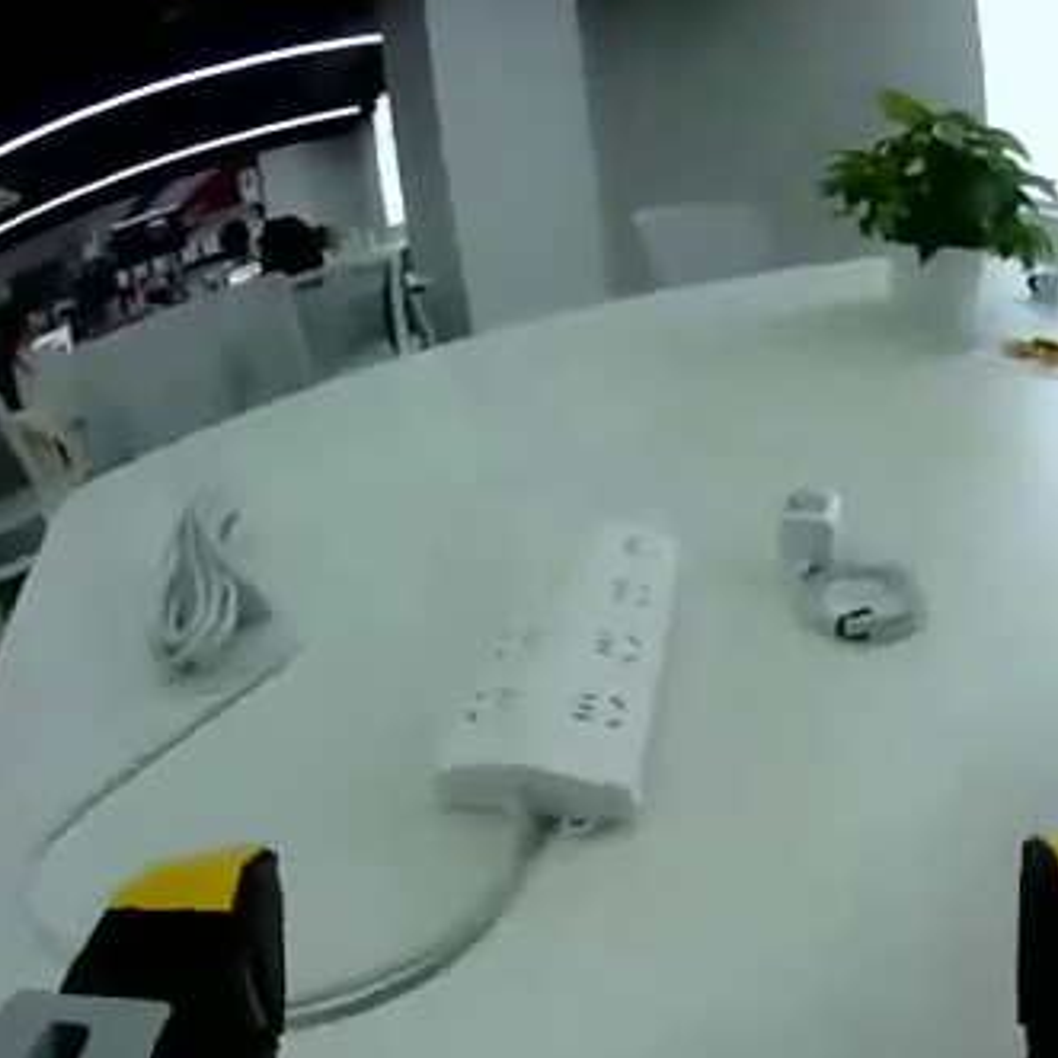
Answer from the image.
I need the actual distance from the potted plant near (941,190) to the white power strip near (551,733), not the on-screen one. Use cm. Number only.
89.9
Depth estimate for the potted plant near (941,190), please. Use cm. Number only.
78.9
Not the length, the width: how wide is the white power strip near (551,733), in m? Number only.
0.084
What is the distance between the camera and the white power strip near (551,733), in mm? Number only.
284
